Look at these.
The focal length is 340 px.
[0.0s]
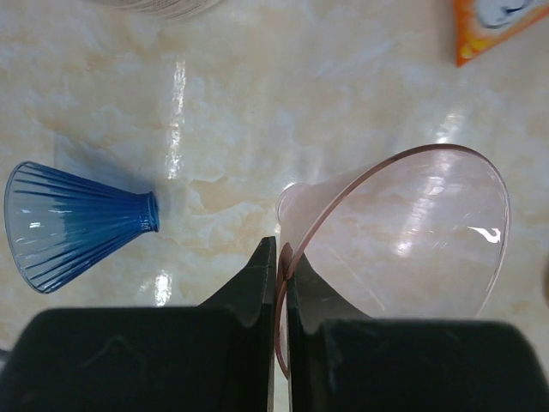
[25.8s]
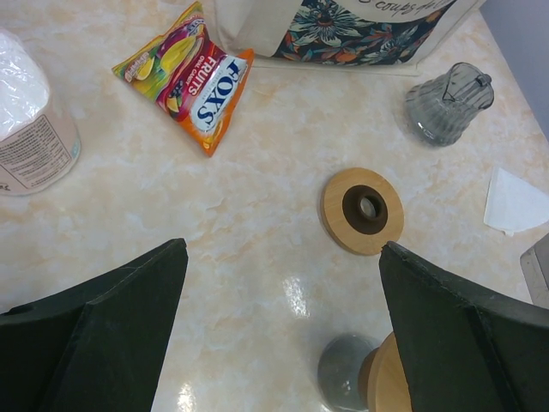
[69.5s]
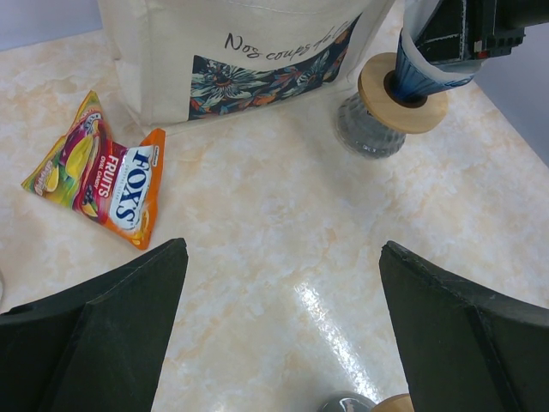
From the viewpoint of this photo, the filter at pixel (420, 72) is thirty-five centimetres away.
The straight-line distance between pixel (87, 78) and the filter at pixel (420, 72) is forty-two centimetres.
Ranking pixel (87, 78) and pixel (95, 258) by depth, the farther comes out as pixel (87, 78).
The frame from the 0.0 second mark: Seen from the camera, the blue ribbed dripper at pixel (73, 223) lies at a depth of twenty-two centimetres.
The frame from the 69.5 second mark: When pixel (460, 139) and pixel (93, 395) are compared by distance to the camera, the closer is pixel (93, 395).
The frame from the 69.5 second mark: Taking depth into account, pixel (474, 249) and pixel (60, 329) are fifty-three centimetres apart.
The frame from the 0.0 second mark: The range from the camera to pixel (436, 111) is twenty-two centimetres.
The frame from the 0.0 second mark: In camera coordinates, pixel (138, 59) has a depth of twenty-three centimetres.
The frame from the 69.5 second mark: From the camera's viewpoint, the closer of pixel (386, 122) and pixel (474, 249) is pixel (386, 122).
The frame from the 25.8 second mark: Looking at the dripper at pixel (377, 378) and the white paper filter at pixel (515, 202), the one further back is the white paper filter.
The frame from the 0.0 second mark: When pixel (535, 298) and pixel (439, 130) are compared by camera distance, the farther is pixel (535, 298).
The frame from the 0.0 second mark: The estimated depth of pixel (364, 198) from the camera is twenty-five centimetres.
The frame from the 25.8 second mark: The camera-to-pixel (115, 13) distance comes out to forty-three centimetres.
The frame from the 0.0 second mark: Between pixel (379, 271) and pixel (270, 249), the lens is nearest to pixel (270, 249).
